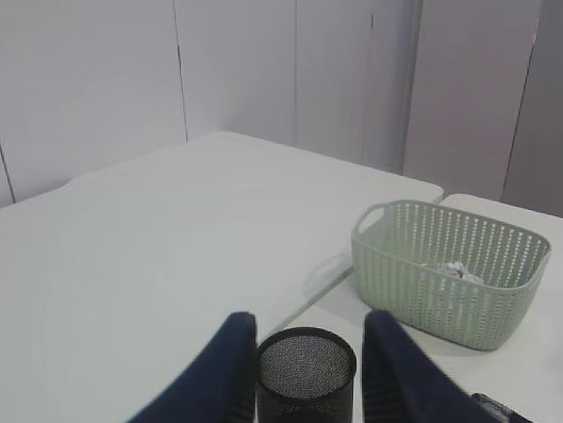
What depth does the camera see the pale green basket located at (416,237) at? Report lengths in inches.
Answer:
28.4 inches.
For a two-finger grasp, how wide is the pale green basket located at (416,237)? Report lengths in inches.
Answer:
8.0 inches.
